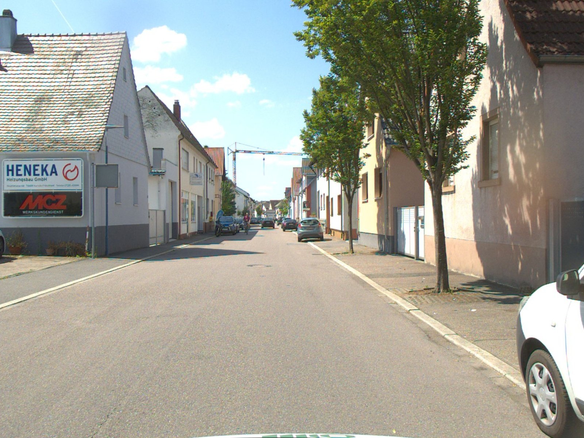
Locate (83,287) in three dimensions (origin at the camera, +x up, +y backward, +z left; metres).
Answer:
(-1.49, -13.41, 4.79)

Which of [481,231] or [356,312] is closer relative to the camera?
[356,312]

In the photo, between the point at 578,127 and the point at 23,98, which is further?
the point at 23,98

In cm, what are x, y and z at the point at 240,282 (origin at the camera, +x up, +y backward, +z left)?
(-142, -1387, 121)

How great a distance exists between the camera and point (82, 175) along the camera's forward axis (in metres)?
22.1

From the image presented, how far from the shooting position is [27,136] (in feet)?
75.1

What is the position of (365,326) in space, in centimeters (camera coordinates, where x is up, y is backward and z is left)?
(-146, -845, -105)

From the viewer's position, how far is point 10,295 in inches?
467

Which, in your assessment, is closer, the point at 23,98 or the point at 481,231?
the point at 481,231

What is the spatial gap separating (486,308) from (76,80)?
20740 mm

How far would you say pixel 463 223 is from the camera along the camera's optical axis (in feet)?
50.2

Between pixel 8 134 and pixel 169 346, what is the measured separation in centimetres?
1928

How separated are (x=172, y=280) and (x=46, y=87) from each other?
14499 millimetres

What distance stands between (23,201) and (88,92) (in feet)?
17.3

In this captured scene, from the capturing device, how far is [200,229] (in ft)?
181

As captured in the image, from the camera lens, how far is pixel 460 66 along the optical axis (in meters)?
9.80

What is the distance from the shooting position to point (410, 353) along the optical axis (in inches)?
271

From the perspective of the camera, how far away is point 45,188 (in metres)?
22.1

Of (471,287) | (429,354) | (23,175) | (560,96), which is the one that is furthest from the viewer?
(23,175)

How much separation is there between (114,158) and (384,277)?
46.9 ft

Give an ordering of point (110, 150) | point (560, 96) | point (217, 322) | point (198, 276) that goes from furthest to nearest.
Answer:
point (110, 150) > point (198, 276) > point (560, 96) > point (217, 322)

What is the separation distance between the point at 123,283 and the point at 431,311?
7598 millimetres

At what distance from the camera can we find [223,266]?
59.6 ft
